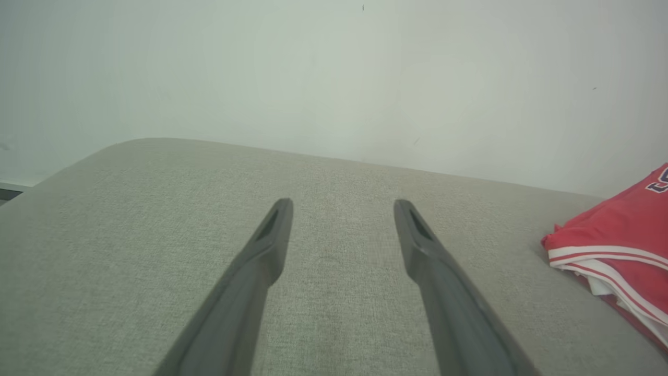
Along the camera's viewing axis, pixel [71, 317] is 6.3 in out.
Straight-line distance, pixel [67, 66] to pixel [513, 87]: 37.8 in.
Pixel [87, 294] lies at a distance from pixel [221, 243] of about 3.9 in.
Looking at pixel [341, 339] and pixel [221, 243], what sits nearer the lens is pixel [341, 339].
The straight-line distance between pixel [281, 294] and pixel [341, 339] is 2.2 in.
